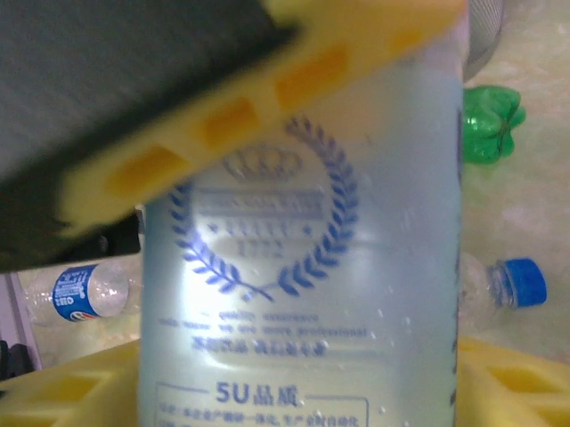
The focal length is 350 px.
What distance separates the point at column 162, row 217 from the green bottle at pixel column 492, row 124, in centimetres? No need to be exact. 27 centimetres.
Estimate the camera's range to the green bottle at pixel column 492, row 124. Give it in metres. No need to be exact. 0.26 metres.
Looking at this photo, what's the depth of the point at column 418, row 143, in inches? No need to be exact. 2 inches.
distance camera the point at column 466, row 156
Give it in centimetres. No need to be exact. 28 centimetres.
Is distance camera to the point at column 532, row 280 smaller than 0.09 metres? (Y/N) N.
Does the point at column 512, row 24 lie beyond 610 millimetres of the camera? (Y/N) N.
